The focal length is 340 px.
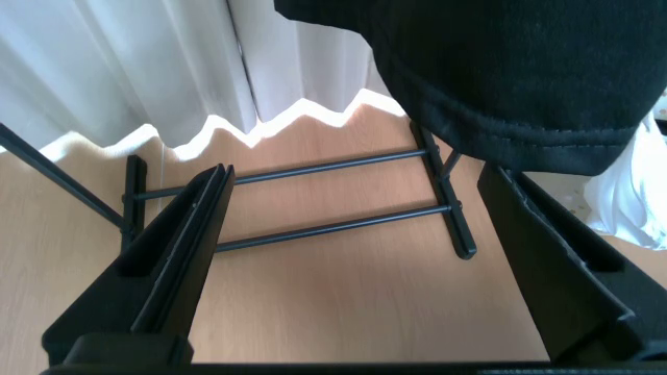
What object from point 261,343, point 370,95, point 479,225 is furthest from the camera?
point 370,95

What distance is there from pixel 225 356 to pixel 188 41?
642mm

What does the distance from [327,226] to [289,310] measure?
0.661 feet

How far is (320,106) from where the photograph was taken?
0.957 meters

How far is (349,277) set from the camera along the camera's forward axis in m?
0.739

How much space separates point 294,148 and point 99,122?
49.2cm

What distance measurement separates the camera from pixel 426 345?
662mm

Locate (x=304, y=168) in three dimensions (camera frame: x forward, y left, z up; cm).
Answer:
(87.4, 6.9, 4.9)

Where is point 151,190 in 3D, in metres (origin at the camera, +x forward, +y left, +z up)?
(0.850, 0.452, -0.007)

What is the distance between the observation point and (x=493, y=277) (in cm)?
75.0

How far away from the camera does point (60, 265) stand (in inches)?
28.68

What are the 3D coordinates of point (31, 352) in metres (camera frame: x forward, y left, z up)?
(0.644, 0.571, -0.315)

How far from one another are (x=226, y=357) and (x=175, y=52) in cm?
63.6

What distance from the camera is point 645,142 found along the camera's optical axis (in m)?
0.527

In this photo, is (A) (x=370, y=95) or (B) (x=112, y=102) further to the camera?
(A) (x=370, y=95)

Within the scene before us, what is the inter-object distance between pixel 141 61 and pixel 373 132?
581 mm

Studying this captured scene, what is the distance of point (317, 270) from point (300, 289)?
0.178 feet

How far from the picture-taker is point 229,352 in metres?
0.655

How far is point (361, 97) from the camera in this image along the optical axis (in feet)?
3.234

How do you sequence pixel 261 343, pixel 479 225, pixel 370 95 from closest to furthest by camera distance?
1. pixel 261 343
2. pixel 479 225
3. pixel 370 95

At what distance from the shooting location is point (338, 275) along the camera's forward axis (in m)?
0.742

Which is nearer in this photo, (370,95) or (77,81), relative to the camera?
(77,81)

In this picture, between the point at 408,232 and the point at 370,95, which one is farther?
the point at 370,95
